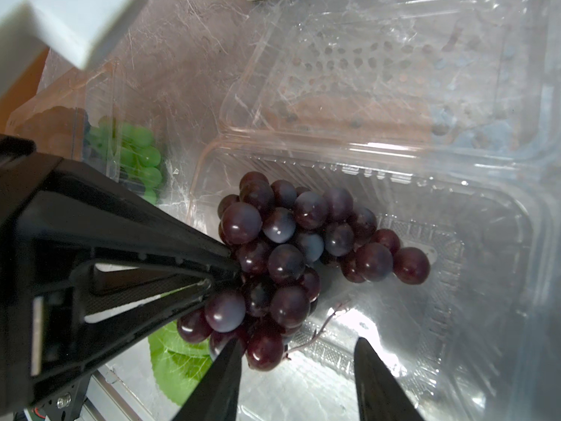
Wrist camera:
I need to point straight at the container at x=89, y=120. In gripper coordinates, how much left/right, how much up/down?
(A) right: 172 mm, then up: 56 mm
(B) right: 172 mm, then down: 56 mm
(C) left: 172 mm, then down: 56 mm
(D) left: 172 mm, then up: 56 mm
D
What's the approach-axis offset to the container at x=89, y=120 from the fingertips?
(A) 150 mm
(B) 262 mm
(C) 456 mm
A
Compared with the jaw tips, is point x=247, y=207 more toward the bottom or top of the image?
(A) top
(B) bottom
A
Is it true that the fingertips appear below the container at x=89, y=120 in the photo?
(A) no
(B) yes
B
